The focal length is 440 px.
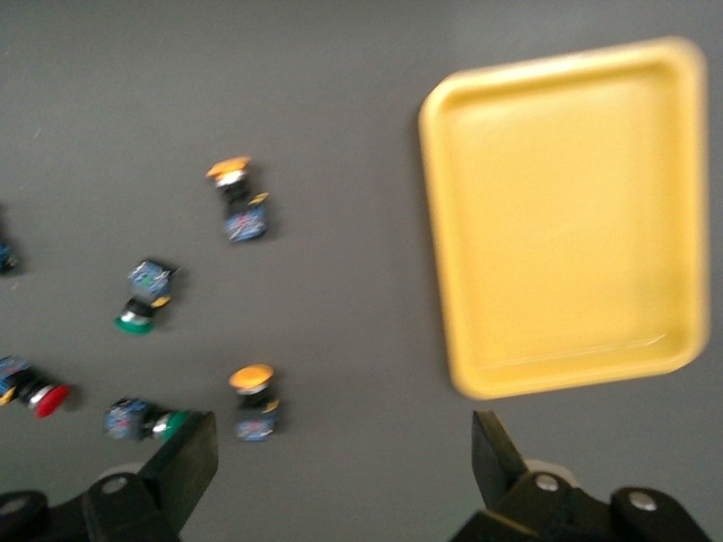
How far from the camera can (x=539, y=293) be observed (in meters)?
0.48

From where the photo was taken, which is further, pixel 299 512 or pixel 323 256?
pixel 299 512

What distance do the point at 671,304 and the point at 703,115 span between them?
19.9 cm

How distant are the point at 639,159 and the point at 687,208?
0.221 feet

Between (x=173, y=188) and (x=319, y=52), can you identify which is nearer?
(x=319, y=52)

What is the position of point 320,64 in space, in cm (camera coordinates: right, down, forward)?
(-4.5, -21.1, 44.2)

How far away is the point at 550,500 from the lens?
0.10 m

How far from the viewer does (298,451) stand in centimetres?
52.9

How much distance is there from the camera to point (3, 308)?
0.50m

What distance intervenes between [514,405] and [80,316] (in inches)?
20.25

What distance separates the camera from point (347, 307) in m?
0.49

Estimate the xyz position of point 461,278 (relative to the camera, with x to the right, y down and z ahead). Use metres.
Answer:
(0.103, 0.006, 0.465)

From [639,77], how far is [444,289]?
0.29 meters

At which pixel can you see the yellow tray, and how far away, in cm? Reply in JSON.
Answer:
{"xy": [667, 361], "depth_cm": 47.2}

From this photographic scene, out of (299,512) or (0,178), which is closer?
(0,178)

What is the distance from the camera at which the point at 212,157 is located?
1.518 feet

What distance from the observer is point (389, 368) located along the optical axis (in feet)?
1.66

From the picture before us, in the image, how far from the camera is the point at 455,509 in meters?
0.54
